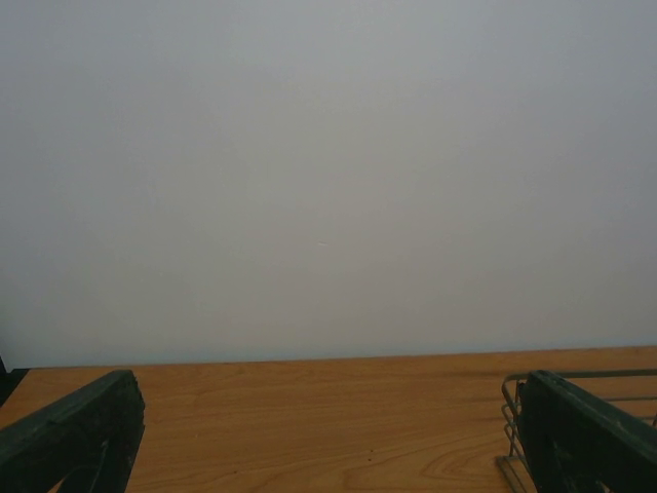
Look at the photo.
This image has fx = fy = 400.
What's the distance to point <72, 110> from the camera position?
The camera is 43.5 cm from point <72, 110>.
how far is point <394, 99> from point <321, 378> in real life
About 39.0 cm.
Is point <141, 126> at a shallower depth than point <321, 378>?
Yes.
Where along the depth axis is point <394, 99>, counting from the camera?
It's 47.1 cm away.
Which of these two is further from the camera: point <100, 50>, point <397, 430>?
Point <397, 430> lies farther out.
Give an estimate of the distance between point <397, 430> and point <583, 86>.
About 48.9 cm apart.
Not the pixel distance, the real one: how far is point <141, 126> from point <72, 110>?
Close to 7.2 cm.
